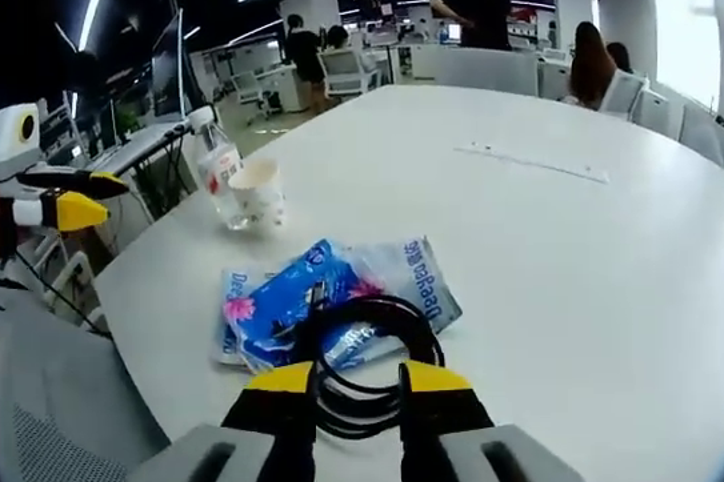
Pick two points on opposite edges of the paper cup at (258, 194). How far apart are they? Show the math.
Real size ≈ 5.6 cm
Edges: (236, 199), (282, 189)
Apparent size = sqrt((282 - 236)^2 + (199 - 189)^2) = 47 px
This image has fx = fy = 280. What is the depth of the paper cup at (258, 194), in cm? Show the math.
Depth = focal length * real size / apparent size = 280 * 5.6 / 47 = 33.4 cm
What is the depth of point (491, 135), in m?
0.506
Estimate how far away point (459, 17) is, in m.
1.406
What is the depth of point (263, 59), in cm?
426.0
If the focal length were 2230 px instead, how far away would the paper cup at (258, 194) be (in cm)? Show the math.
Depth = focal length * real size / apparent size = 2230 * 5.6 / 47 = 265.7 cm
